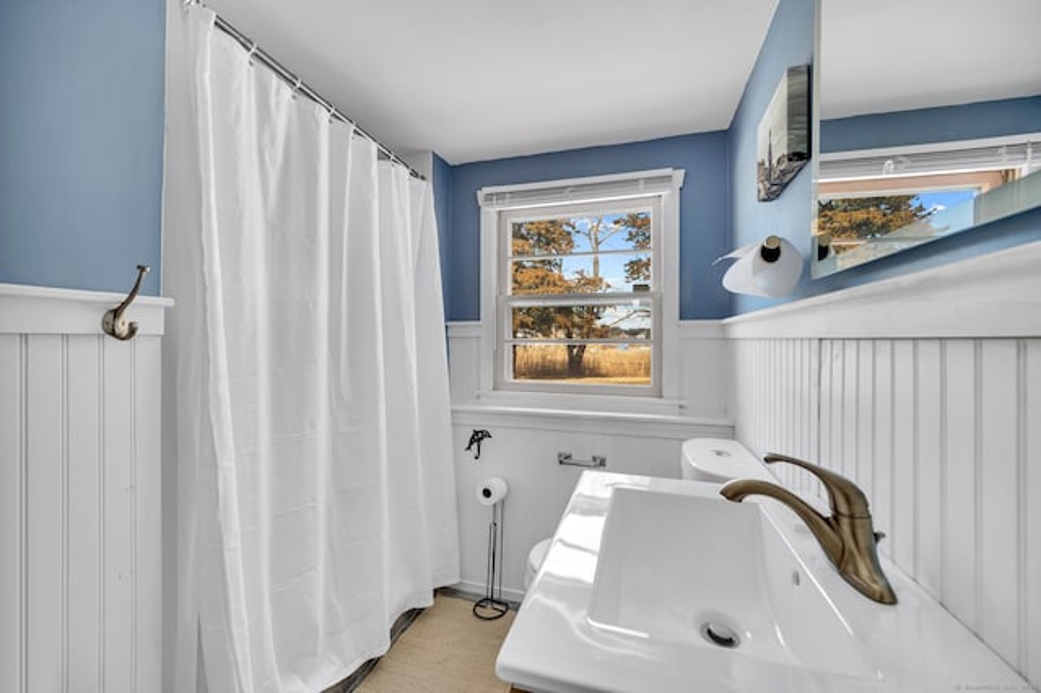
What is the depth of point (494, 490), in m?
2.070
